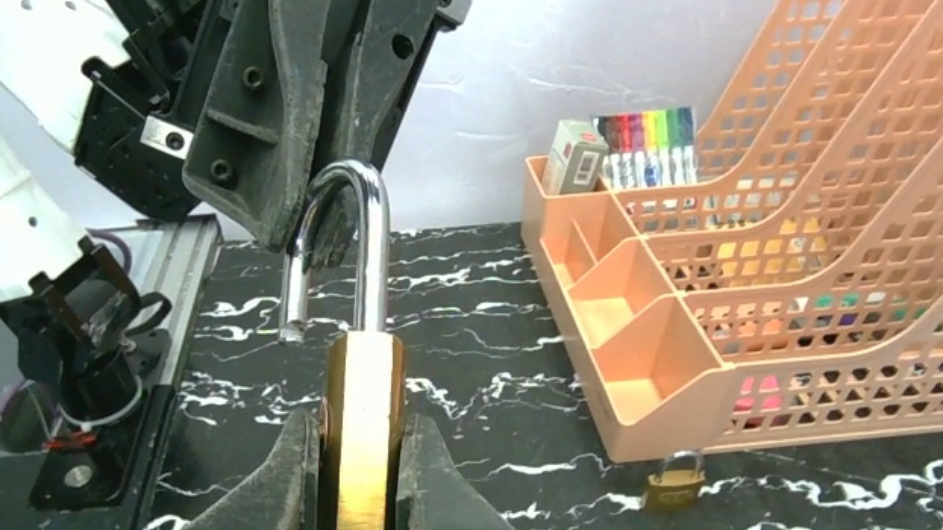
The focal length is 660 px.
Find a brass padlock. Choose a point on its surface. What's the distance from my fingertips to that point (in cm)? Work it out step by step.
Where the fingertips would meet: pixel (366, 430), depth ≈ 14.9 cm
Brass padlock: pixel (675, 485), depth ≈ 43.3 cm
Forward = object depth − fingertip depth = 43.3 − 14.9 = 28.4 cm
Right of the fingertips ≈ 18.9 cm
Down from the fingertips ≈ 7.1 cm
Straight-line distance = √(forward² + right² + down²) = √(28.4² + 18.9² + 7.1²) = 34.8 cm
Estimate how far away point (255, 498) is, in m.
0.094
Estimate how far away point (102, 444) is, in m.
0.521
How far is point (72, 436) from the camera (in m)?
0.523
